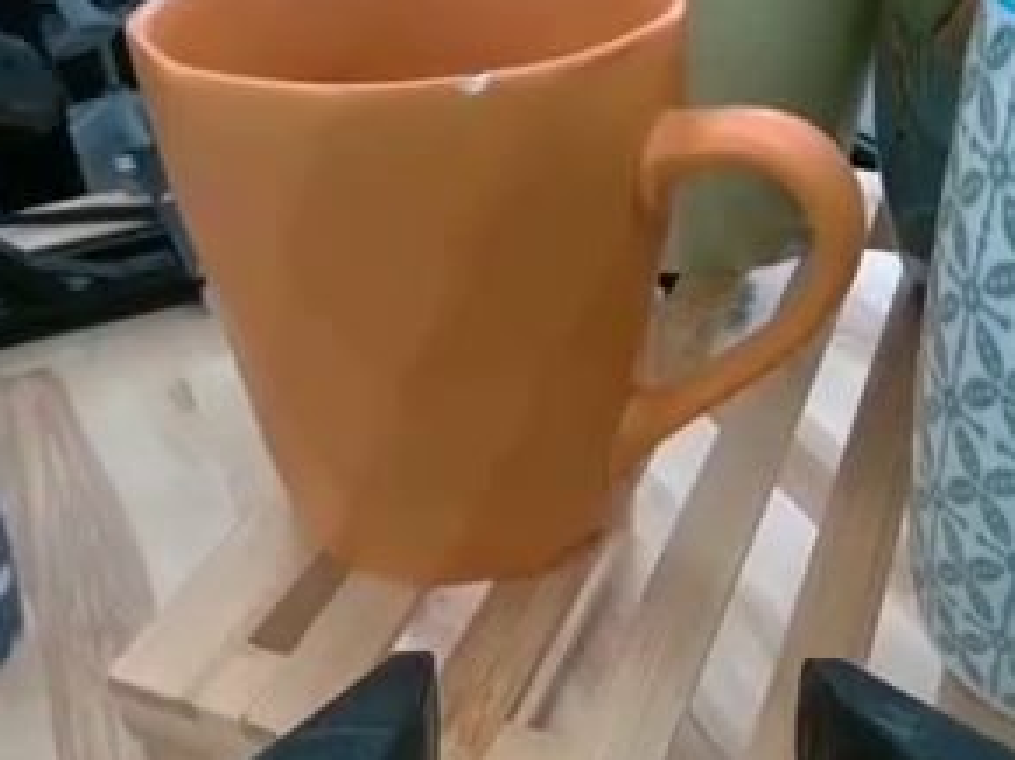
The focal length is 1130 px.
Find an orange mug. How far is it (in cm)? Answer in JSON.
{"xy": [428, 225], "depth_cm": 16.6}
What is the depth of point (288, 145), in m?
0.159
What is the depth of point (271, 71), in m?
0.207
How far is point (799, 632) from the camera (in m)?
0.209
